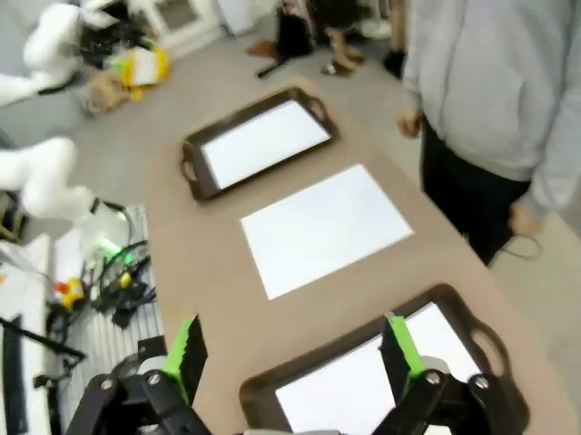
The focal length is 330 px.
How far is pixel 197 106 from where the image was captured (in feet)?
9.310

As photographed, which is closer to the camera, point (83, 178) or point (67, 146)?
point (67, 146)

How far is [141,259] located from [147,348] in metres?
0.282

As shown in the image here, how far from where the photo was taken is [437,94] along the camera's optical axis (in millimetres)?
596

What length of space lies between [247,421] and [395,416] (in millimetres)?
468

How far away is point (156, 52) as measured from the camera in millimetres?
3286

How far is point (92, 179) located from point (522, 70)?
325.8 centimetres

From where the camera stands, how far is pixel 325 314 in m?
0.549

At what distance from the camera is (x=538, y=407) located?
0.354 meters

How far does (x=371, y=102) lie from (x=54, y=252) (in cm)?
214.2

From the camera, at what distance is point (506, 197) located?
0.650m

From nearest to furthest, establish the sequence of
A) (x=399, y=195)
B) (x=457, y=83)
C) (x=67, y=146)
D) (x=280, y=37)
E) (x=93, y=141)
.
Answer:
1. (x=457, y=83)
2. (x=399, y=195)
3. (x=67, y=146)
4. (x=280, y=37)
5. (x=93, y=141)

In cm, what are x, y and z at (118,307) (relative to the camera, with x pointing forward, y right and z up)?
(80.6, -48.6, -22.7)

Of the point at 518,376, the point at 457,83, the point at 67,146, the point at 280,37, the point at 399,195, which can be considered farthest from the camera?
the point at 280,37

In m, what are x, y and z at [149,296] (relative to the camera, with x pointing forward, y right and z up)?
(0.811, -0.386, -0.189)

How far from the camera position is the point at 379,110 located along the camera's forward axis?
2141 mm

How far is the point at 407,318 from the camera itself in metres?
0.499

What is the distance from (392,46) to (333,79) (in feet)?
1.839

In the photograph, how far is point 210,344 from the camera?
0.570 m

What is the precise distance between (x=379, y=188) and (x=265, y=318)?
346mm

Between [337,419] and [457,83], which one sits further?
[457,83]

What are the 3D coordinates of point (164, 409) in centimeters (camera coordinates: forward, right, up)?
(7.8, -3.6, -5.2)

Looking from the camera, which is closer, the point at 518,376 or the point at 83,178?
the point at 518,376
